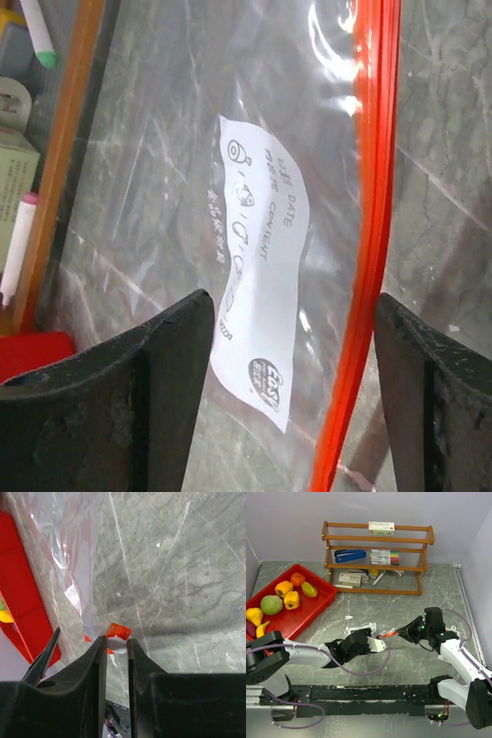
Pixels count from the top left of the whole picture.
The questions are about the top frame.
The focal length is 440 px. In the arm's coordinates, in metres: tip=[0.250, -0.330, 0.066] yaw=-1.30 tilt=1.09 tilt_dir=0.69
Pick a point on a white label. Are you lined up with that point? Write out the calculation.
White label: at (262, 257)
Where the gripper would land, going straight down: (374, 295)
Gap right in the image ≈ -0.068 m
Gap up in the image ≈ 0.018 m
Image right, in the arm's axes = (cos(yaw), sin(yaw)) = (cos(-1.30), sin(-1.30)) = (0.267, -0.964)
Image up, in the arm's axes = (-sin(yaw), cos(yaw)) = (0.964, 0.267)
Move = gap right · image right + gap up · image up = -0.068 · (0.267, -0.964) + 0.018 · (0.964, 0.267) = (-0.001, 0.070) m
New position = tip + move = (0.250, -0.330) + (-0.001, 0.070) = (0.249, -0.260) m
Length of the move = √((-0.001)² + 0.070²) = 0.070 m
Lined up (within 0.02 m)? 0.070 ≥ 0.02, so no
